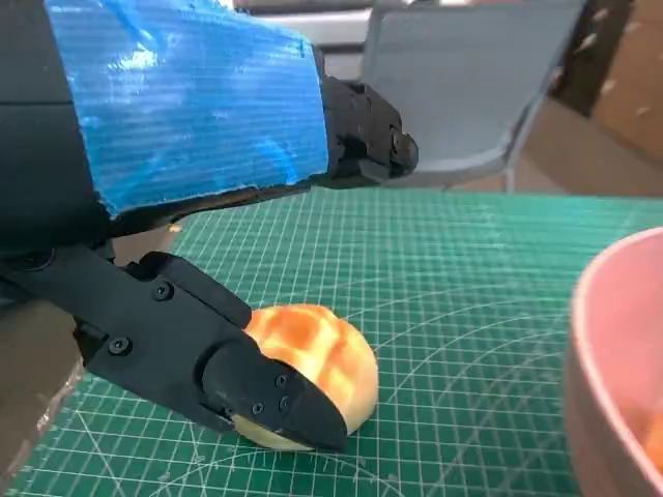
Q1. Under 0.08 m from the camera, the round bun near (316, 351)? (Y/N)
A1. N

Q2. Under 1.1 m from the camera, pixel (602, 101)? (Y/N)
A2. N

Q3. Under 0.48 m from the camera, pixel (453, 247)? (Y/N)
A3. Y

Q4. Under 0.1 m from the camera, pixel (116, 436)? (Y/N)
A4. N

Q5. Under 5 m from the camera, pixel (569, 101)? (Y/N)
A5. Y

